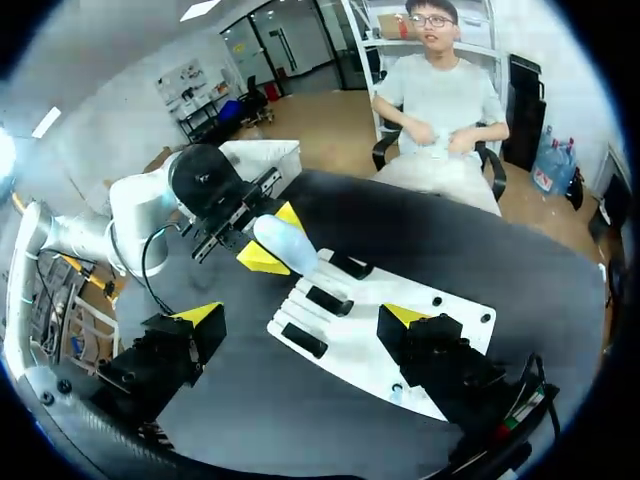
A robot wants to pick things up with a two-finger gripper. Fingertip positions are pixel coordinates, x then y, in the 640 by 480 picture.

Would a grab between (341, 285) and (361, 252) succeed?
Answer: Yes

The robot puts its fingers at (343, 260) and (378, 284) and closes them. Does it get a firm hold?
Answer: No

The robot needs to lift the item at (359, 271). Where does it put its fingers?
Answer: [[345, 281], [360, 256]]

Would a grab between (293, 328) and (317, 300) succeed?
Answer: No

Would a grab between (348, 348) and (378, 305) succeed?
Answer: No

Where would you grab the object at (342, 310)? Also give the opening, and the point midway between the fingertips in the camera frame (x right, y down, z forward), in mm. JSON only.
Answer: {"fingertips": [[323, 318], [339, 292]], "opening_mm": 42, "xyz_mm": [31, 96, 272]}

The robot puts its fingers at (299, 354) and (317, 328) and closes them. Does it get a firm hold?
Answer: Yes

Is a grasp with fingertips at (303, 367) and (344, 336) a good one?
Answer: Yes

